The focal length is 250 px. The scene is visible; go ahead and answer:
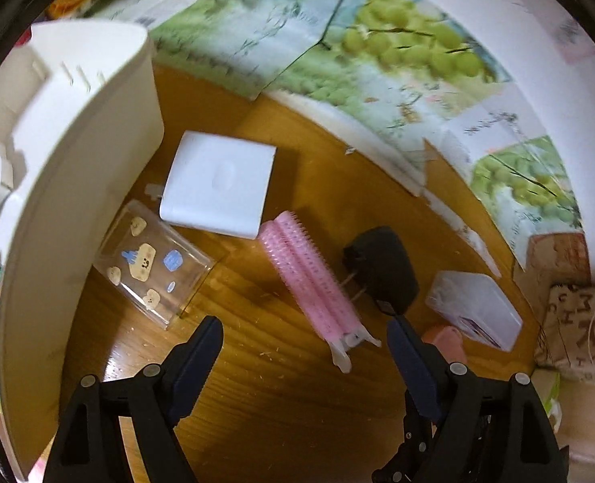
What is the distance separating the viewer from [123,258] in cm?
10.8

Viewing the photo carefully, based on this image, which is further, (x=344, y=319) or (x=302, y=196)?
(x=302, y=196)

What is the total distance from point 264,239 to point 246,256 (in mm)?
20

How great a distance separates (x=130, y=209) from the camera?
113 mm

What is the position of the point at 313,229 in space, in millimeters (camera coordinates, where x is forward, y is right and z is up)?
(164, 11, 8)

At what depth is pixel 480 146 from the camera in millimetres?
195

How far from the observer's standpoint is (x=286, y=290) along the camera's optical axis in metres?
0.155

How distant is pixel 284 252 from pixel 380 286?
0.208ft

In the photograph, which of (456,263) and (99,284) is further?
(456,263)

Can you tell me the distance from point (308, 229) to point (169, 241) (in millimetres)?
88

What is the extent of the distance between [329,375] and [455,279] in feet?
0.385

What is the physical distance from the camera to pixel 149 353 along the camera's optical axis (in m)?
0.128

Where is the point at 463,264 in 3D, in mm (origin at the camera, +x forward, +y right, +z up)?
(198, 158, -20)

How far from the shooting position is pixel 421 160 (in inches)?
7.63

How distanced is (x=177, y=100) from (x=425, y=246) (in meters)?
0.229

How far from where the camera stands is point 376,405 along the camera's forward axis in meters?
0.163

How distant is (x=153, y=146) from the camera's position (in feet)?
0.431

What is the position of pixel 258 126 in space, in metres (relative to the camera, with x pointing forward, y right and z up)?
(0.162, -0.028, 0.083)

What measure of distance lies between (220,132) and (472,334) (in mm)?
259

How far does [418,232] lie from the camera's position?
186 mm

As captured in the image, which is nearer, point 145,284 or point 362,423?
point 145,284

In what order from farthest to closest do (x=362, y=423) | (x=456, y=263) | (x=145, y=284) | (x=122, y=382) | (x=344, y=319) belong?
(x=456, y=263), (x=362, y=423), (x=344, y=319), (x=145, y=284), (x=122, y=382)

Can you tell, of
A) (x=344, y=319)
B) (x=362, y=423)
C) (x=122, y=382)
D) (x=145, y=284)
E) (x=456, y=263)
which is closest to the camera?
(x=122, y=382)
